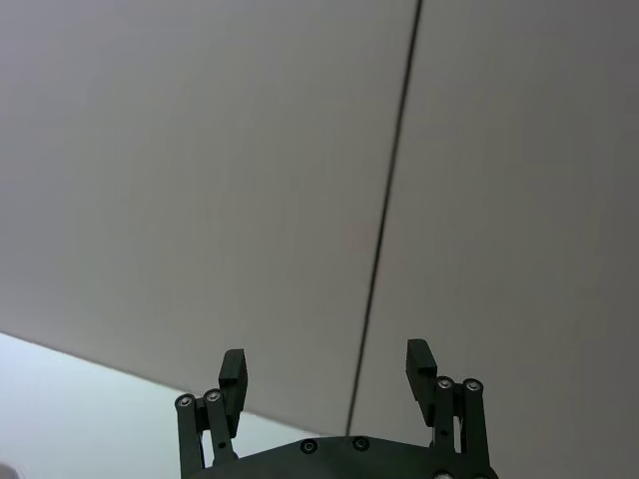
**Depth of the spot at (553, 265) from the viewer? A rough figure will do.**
around 31cm

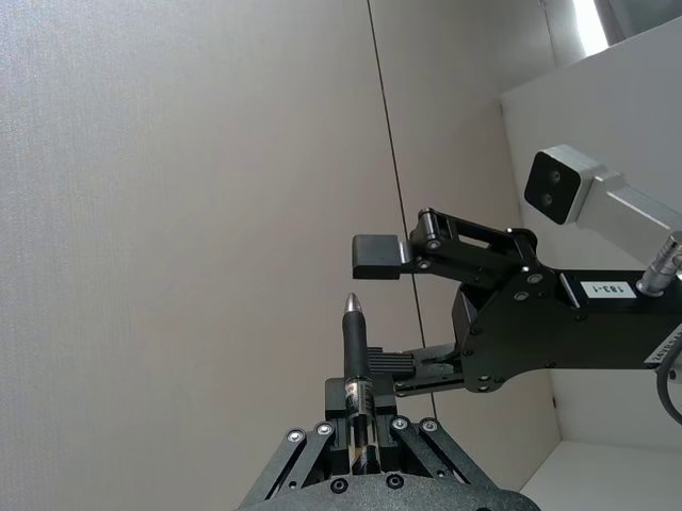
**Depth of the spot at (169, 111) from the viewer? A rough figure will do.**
around 32cm

